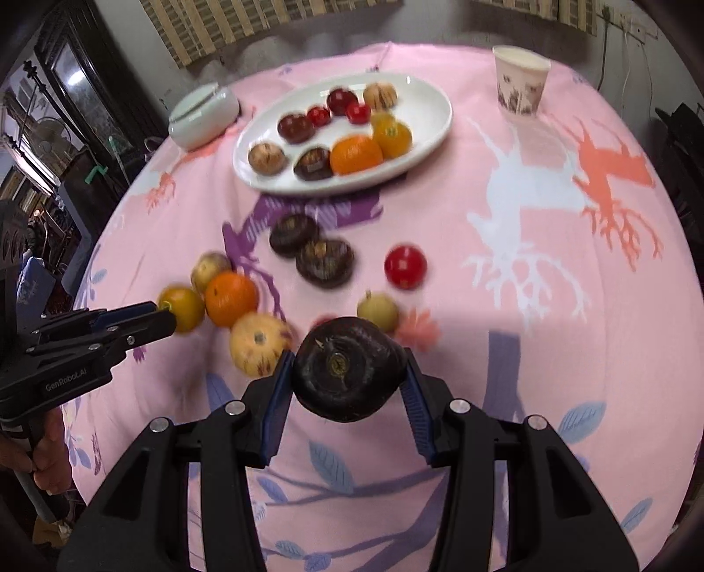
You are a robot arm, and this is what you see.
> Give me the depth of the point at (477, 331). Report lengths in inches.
Depth: 6.5 inches.
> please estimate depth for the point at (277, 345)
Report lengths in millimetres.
Looks like 170 millimetres.
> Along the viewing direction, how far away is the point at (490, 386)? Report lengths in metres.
The depth is 0.149 metres.
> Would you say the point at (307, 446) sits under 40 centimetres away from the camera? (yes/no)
Yes
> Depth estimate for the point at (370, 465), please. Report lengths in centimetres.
Around 14.6 centimetres.
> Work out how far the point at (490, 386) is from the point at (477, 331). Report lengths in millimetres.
Straight line: 38 millimetres.
